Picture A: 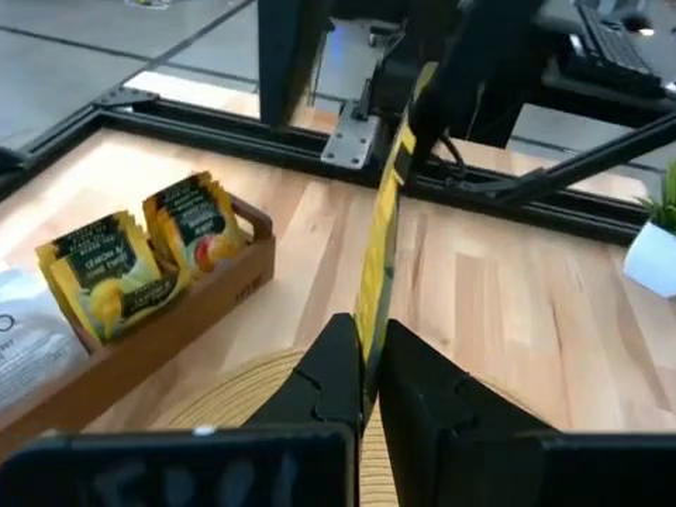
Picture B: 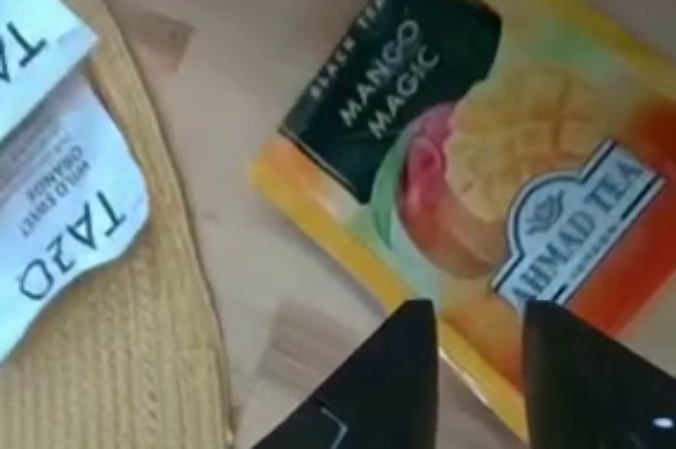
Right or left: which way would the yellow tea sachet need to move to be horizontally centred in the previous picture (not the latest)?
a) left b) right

b)

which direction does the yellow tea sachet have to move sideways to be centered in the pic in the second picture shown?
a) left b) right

a)

